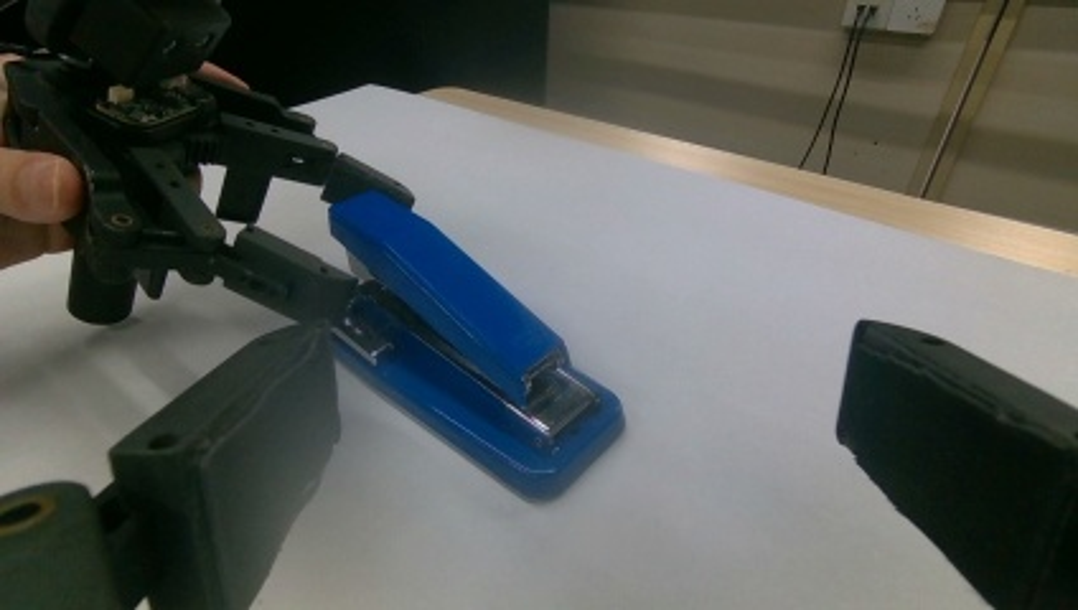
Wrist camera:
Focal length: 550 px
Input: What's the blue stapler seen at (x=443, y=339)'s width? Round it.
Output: 2 inches
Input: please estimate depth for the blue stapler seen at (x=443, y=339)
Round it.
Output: 8 inches
